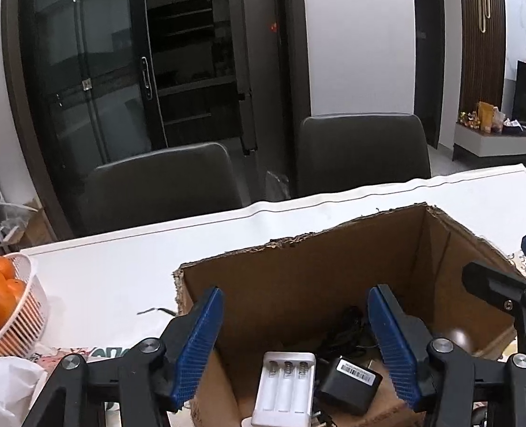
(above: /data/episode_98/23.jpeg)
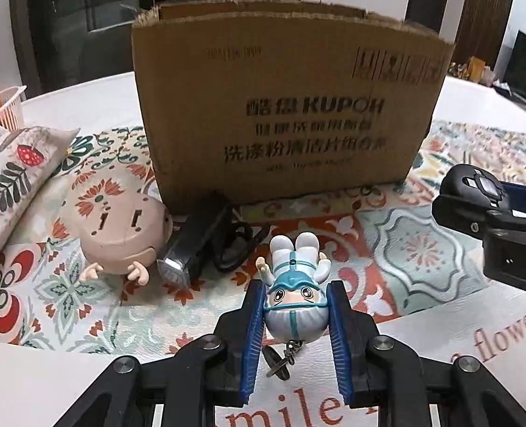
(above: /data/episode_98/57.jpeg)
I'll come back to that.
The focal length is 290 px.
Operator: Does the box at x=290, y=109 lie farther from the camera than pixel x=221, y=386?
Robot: yes
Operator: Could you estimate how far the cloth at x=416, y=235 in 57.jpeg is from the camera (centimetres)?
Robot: 21.8
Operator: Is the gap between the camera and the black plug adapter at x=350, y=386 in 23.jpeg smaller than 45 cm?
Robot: yes
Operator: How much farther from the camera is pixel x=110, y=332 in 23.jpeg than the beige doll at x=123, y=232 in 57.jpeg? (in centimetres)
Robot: 16.9
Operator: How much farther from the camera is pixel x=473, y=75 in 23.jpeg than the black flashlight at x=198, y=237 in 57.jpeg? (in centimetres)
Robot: 178.0
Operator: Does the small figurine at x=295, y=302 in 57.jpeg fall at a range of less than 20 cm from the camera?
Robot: yes
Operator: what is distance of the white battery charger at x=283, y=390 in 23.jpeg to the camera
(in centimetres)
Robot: 21.7
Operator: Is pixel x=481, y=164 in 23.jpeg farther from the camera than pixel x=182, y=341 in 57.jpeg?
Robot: yes
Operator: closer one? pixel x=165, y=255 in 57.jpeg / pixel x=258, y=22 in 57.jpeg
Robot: pixel x=258, y=22 in 57.jpeg
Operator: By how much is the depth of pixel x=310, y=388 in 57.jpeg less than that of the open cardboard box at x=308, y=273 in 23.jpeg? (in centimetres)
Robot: 10.2
